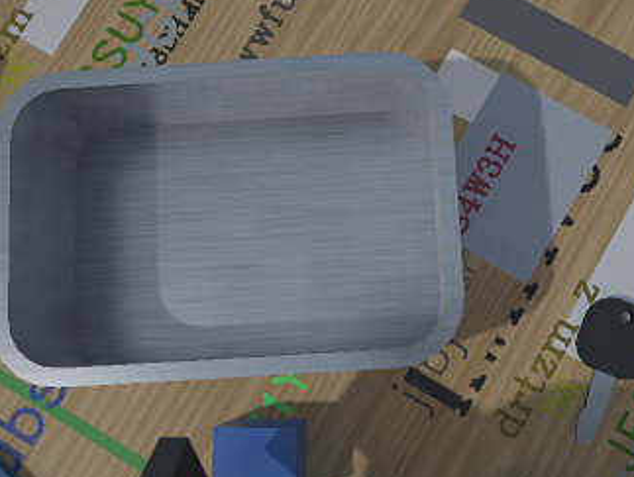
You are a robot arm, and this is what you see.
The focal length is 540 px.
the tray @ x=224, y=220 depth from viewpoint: 18.9cm
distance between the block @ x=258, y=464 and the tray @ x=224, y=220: 7.8cm
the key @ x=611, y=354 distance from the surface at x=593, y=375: 0.9cm
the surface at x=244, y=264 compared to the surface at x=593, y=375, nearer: the surface at x=593, y=375
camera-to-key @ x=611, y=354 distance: 15.8cm
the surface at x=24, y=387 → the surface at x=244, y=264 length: 8.3cm
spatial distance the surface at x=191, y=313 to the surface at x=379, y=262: 6.4cm
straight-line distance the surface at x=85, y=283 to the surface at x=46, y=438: 5.2cm
